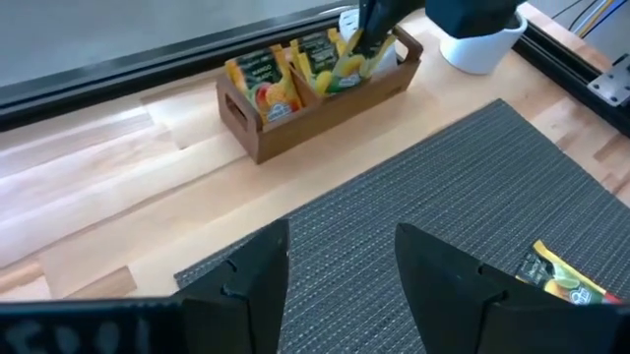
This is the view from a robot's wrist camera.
Which object, the white pot seen at (482, 44) or the point at (161, 148), has more distance to the camera?
[A] the point at (161, 148)
[B] the white pot seen at (482, 44)

B

Which object, the point at (610, 122) or the point at (32, 231), has more distance to the camera?
[A] the point at (32, 231)
[B] the point at (610, 122)

B

Which object, the point at (383, 221) or the point at (599, 54), has more distance to the camera?
[A] the point at (383, 221)
[B] the point at (599, 54)

B

Estimate depth: the point at (295, 44).
[A] 0.489 meters
[B] 0.247 meters
[C] 0.347 meters

C

i need the depth for the point at (604, 202)
[A] 0.179 meters
[B] 0.850 meters
[C] 1.851 meters
[D] 0.391 meters

D

Now find how far the white pot seen at (482, 44) is from the point at (161, 148).
[A] 0.682 meters
[B] 0.285 meters
[C] 0.441 meters
[D] 1.054 meters

C

